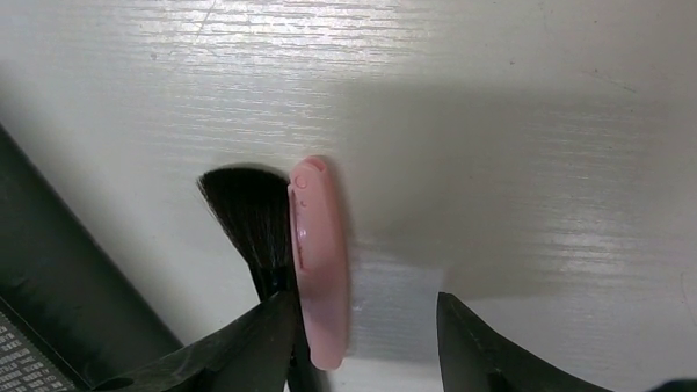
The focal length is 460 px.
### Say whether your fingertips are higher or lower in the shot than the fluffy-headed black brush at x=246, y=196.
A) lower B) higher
A) lower

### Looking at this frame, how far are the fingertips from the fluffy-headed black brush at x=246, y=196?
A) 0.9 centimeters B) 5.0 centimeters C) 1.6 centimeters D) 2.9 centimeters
B) 5.0 centimeters

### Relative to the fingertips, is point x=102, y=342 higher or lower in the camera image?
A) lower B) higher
A) lower

